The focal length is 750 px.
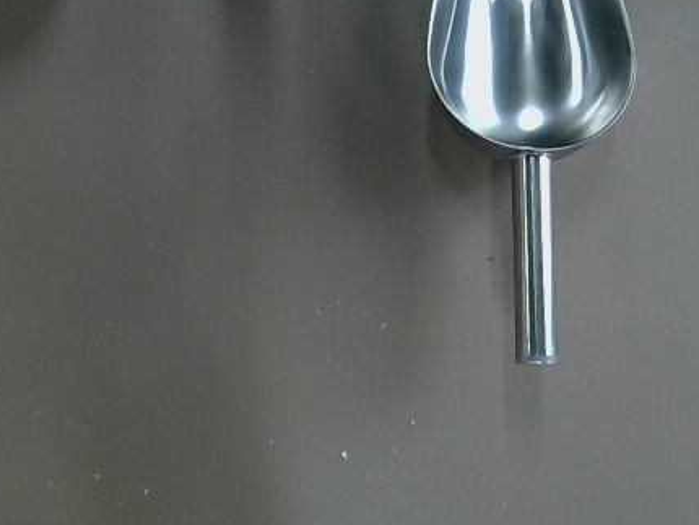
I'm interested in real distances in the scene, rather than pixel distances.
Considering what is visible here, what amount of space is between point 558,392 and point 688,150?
0.14 m

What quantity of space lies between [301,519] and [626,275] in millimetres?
202

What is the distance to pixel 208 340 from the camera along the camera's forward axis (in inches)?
14.79

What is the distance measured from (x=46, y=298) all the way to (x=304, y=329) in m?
0.13

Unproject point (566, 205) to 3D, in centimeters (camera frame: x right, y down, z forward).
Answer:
(11.1, -2.9, 37.7)

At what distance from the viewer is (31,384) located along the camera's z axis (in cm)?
37.5

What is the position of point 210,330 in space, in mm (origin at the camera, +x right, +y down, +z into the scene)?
(-68, 33, 376)

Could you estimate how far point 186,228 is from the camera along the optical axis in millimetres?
377

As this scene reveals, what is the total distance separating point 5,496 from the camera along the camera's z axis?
1.226 ft

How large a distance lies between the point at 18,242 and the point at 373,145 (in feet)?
0.59

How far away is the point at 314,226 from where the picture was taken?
377mm

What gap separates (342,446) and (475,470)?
6.7 centimetres

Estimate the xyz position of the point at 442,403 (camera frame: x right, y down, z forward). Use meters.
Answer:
(0.047, 0.070, 0.374)

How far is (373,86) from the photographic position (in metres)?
0.38

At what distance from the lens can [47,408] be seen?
14.76 inches

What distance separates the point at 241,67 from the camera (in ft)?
1.25

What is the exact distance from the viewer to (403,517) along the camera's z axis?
1.222ft

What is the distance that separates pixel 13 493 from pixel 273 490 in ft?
0.41
